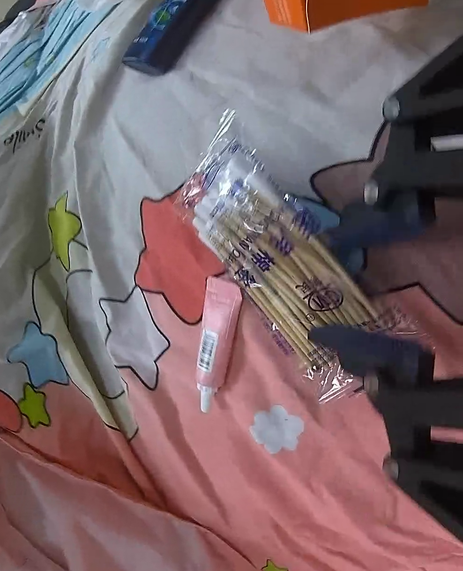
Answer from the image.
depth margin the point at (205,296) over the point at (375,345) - 74 mm
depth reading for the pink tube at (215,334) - 145 mm
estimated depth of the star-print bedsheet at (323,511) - 124 mm
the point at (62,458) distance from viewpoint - 176 mm
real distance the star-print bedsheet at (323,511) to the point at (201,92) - 263 mm
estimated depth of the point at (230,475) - 153 mm
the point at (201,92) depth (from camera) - 148 mm
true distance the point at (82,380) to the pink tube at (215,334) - 135 mm
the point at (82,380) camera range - 200 mm
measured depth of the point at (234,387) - 148 mm
